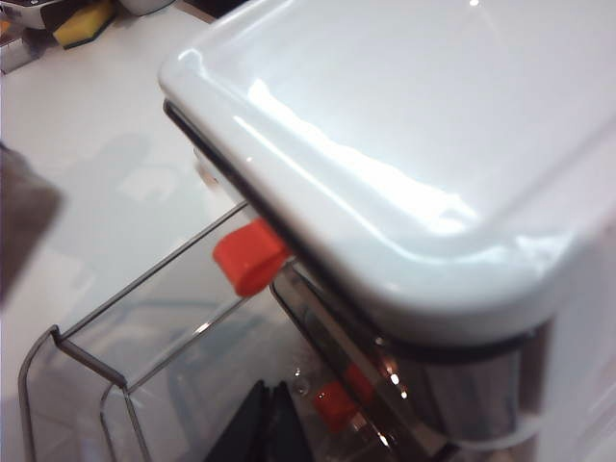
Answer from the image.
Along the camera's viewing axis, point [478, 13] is 0.094 m out.
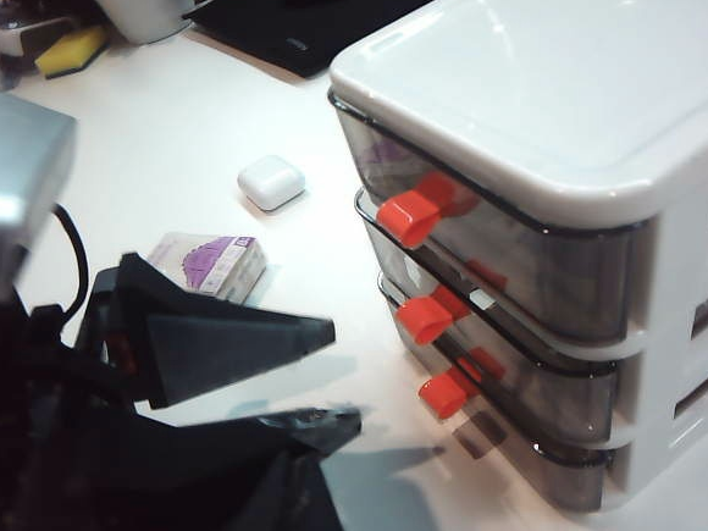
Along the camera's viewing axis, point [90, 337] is 0.201 m out.
